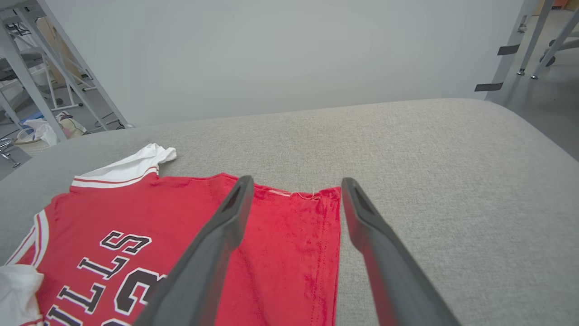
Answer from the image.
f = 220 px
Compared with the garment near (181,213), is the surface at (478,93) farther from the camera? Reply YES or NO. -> YES
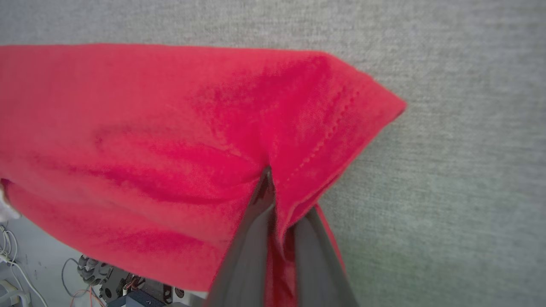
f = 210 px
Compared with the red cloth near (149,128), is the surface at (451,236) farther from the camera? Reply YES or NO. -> NO
